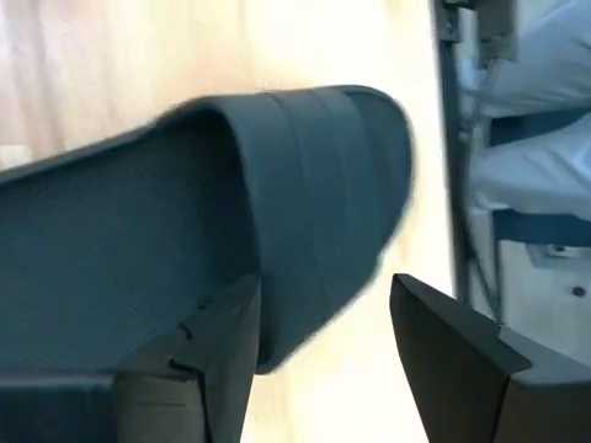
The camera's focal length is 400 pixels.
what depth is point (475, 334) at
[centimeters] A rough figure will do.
About 7 centimeters.
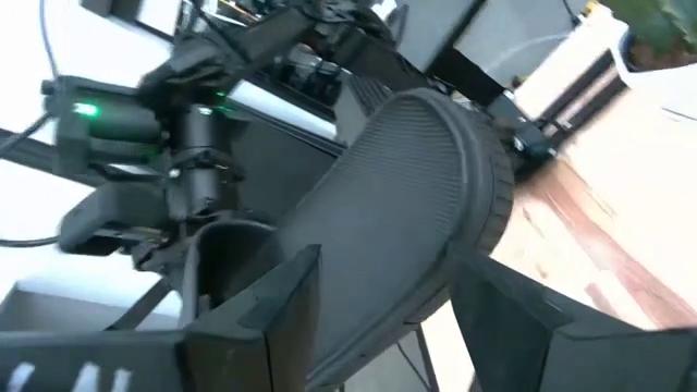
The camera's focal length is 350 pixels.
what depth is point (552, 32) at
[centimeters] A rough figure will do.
About 182 centimeters.
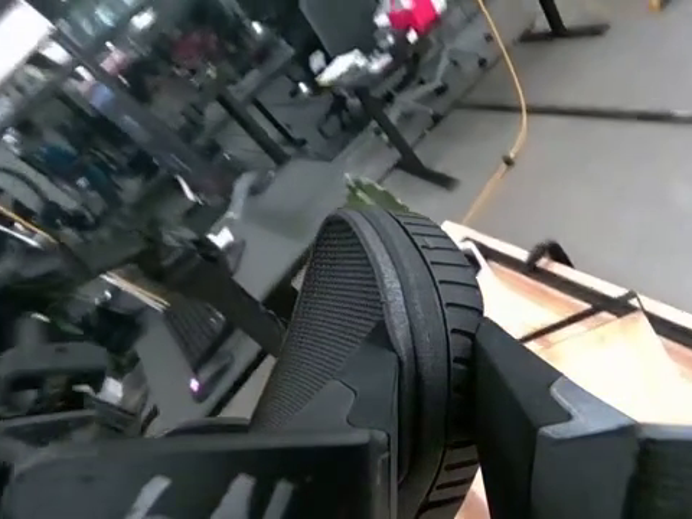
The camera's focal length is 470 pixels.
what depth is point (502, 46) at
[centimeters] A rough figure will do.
About 333 centimeters.
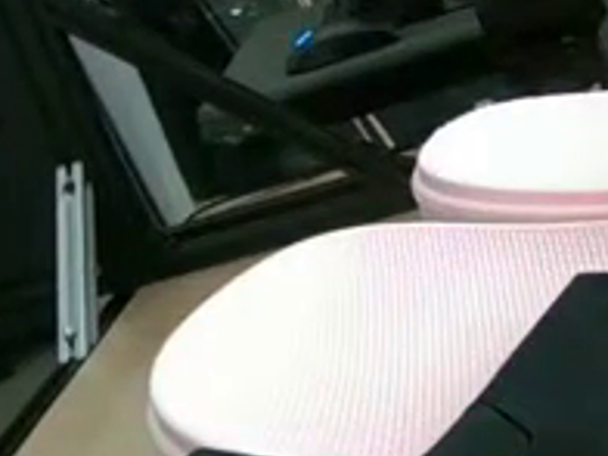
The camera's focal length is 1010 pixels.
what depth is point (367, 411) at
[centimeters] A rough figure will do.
About 16 centimeters.
